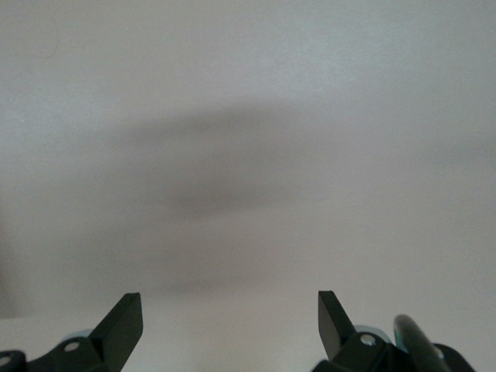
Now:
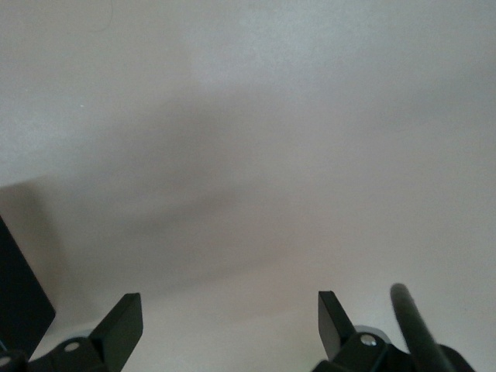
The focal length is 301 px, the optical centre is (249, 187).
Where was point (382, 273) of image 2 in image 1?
[292, 324]
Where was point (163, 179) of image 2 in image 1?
[89, 197]
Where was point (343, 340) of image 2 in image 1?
on the gripper
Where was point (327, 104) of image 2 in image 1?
[246, 154]
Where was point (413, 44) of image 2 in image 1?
[332, 113]
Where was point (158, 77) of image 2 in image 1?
[93, 105]
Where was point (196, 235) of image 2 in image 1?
[115, 255]
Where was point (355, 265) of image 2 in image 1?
[265, 310]
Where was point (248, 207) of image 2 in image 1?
[165, 237]
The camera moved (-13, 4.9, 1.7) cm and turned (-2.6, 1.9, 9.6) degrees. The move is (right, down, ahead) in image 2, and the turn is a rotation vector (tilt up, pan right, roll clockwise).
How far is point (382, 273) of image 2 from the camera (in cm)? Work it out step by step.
Match in image 1: (292, 324)
Lens distortion: small
Corrected for the turn = (292, 324) rotated by (2.6, -1.9, -9.6) degrees = (302, 299)
Parallax in x = 302 - 382 = -80 px
Pixels from centre = 302 - 249 = 53 px
Depth = (focal length * move right - pixels from centre * move ahead) / parallax = (301 * (-13) - 53 * 1.7) / (-80) = (-3913 - 90.1) / (-80) = -4003.1 / (-80) = 50.0 cm
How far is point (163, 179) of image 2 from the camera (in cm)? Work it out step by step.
Match in image 1: (89, 197)
Lens distortion: small
Corrected for the turn = (89, 197) rotated by (2.6, -1.9, -9.6) degrees = (79, 211)
Parallax in x = 79 - 163 = -84 px
Pixels from centre = 79 - 249 = -170 px
Depth = (focal length * move right - pixels from centre * move ahead) / parallax = (301 * (-13) - (-170) * 1.7) / (-84) = (-3913 - (-289)) / (-84) = -3624 / (-84) = 43.1 cm
